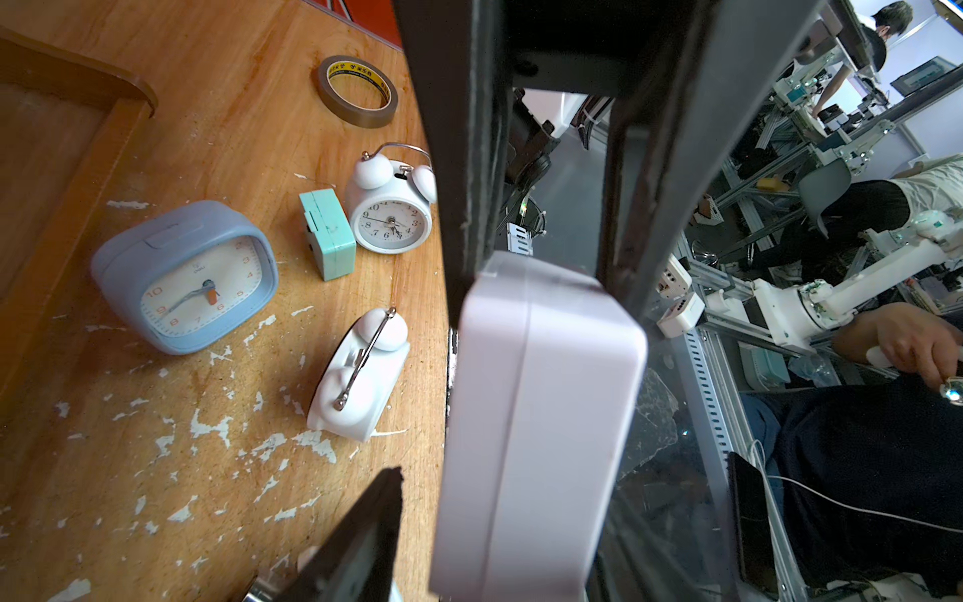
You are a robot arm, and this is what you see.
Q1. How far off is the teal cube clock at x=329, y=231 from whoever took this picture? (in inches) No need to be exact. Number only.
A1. 12

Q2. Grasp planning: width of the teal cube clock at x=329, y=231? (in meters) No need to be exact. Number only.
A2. 0.04

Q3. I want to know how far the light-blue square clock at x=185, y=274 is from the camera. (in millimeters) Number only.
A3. 223

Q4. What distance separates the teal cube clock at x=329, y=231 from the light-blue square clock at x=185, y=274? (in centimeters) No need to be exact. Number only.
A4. 10

